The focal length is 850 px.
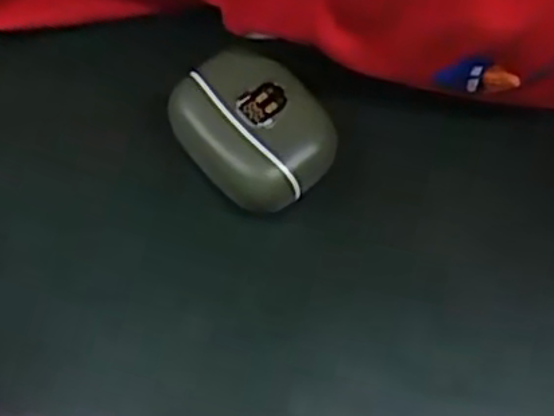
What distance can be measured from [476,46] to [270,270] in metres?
0.104

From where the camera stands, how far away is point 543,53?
0.905 feet

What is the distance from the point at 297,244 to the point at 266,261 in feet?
0.042

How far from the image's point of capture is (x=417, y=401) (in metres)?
0.289

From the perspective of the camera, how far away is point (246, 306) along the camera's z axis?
1.004 ft

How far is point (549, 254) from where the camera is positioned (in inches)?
11.99

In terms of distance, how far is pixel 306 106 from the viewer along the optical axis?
11.92 inches

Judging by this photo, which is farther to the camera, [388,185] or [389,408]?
[388,185]

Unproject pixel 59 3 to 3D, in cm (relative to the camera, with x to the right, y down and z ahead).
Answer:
(-8.2, -7.6, 32.3)

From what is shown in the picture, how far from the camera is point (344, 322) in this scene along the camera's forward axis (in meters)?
0.303

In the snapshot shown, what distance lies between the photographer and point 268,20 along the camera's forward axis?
28.8cm

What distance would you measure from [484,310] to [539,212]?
0.041 meters

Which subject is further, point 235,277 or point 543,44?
point 235,277

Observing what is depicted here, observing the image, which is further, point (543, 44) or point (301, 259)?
point (301, 259)

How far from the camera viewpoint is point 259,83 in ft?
1.001

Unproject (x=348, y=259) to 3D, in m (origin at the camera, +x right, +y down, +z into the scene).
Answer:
(0.026, 0.019, 0.312)

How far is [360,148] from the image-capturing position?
1.070 feet

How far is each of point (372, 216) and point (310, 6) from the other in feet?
0.267

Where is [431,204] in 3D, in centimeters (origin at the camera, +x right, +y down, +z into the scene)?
(5.6, -0.1, 31.7)

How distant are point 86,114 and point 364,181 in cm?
11.1
